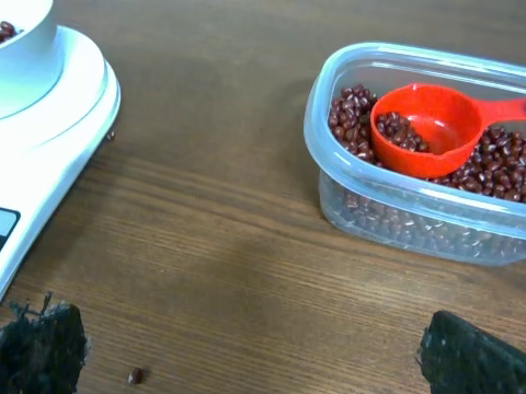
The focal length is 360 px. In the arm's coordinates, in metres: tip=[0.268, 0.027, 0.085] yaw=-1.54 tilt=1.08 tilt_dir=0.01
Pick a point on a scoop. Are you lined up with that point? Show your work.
Scoop: at (450, 118)
Where the gripper would land if it went straight down: (250, 387)
Gap right in the picture: about 0.115 m
Gap up in the picture: about 0.137 m
Picture right, in the arm's axes = (cos(yaw), sin(yaw)) = (cos(-1.54), sin(-1.54)) = (0.031, -1.000)
Picture up, in the arm's axes = (-sin(yaw), cos(yaw)) = (1.000, 0.031)
Move = gap right * picture right + gap up * picture up = 0.115 * (0.031, -1.000) + 0.137 * (1.000, 0.031) = (0.141, -0.111) m
Target = tip + move = (0.268, 0.027) + (0.141, -0.111) = (0.409, -0.084) m
Length of the move = sqrt(0.141^2 + (-0.111)^2) = 0.179 m
Lined up (within 0.02 m)? 0.179 >= 0.02, so no
